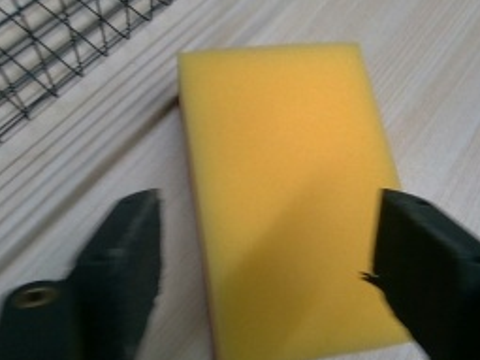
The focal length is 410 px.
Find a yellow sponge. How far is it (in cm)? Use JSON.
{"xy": [292, 166], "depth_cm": 13.9}
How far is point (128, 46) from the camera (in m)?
0.175
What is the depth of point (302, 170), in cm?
13.9
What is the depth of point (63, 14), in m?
0.173
